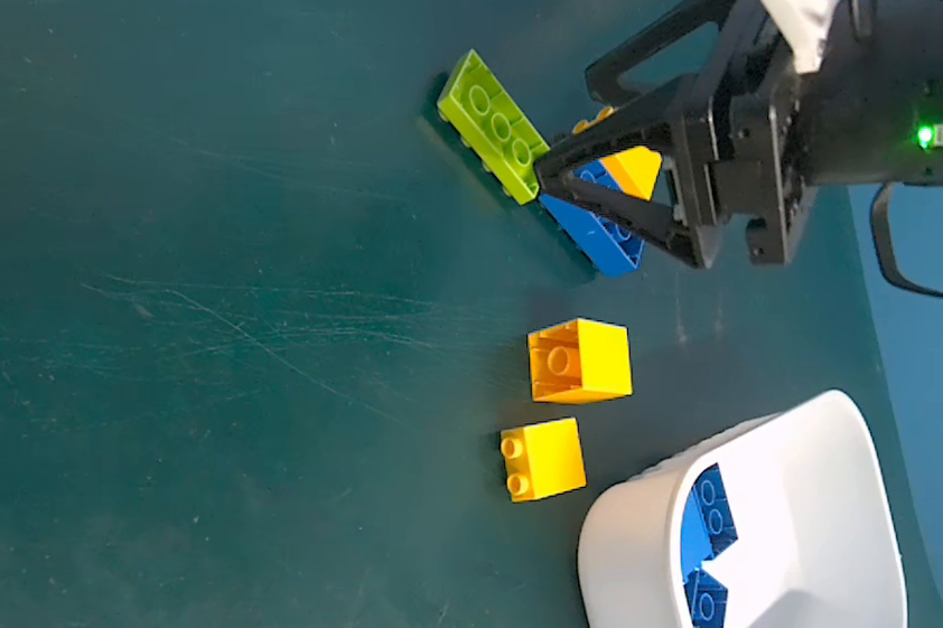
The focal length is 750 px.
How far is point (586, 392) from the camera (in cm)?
36.3
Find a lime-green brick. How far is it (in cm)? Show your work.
Pixel: (479, 108)
Endpoints: (452, 74), (538, 184)
Size in the image = √((538 - 452)² + (184 - 74)²) = 140 px
True size ≈ 6.4 cm
Distance from the camera = focal length × true size / size in the image = 750 × 6.4 / 140 = 34.3 cm
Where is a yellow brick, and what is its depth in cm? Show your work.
Pixel: (577, 354)
Endpoints: (529, 365), (629, 357)
Size in the image = √((629 - 529)² + (365 - 357)²) = 100 px
True size ≈ 4.9 cm
Distance from the camera = focal length × true size / size in the image = 750 × 4.9 / 100 = 36.8 cm
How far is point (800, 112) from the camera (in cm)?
25.6
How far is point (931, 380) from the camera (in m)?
0.693
